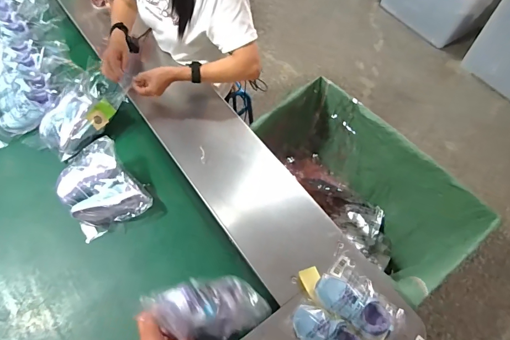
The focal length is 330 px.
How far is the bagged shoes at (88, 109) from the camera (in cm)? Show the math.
Opposite edges: (119, 83), (61, 160)
True span ≈ 28.5 cm
Apparent span = sqrt((119 - 61)^2 + (160 - 83)^2) = 96 px
Distance = focal length * true span / apparent span = 330 * 28.5 / 96 = 98.0 cm
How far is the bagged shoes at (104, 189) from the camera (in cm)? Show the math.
Opposite edges: (91, 143), (137, 217)
True span ≈ 22.8 cm
Apparent span = sqrt((137 - 91)^2 + (217 - 143)^2) = 87 px
Distance = focal length * true span / apparent span = 330 * 22.8 / 87 = 86.5 cm
